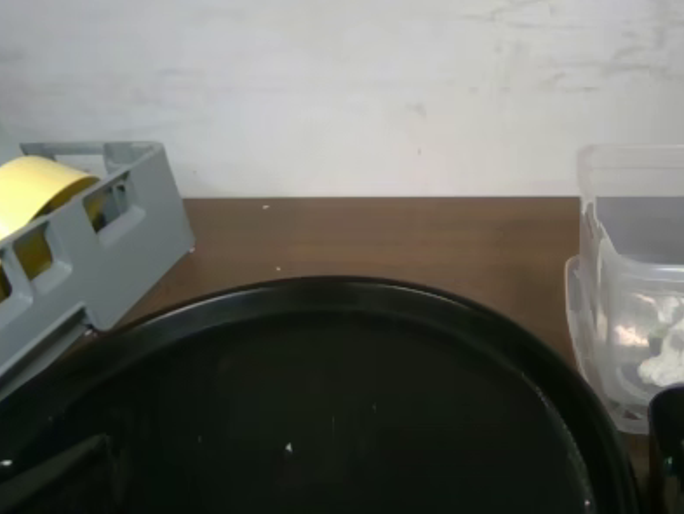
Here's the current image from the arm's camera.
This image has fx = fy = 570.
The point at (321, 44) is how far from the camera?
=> 57.0 centimetres
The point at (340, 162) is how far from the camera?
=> 62.7 centimetres
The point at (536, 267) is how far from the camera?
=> 46.8 centimetres
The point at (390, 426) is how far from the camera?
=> 32.8 centimetres
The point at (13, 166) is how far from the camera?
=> 42.8 centimetres
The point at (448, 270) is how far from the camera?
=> 47.8 centimetres
